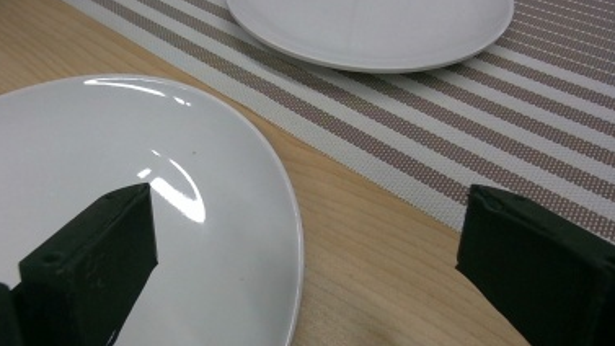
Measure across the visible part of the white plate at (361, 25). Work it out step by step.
Physical size ≈ 16.4 cm
Edges: (243, 26), (506, 26)
Size in pixels = 506 − 243 = 263 px
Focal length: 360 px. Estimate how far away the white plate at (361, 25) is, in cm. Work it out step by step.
Depth = focal length × physical size / size in pixels = 360 × 16.4 / 263 = 22.4 cm
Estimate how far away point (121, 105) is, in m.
0.189
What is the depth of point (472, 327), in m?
0.137
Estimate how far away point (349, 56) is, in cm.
21.8
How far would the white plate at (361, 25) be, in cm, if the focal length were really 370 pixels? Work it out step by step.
Depth = focal length × physical size / size in pixels = 370 × 16.4 / 263 = 23.1 cm
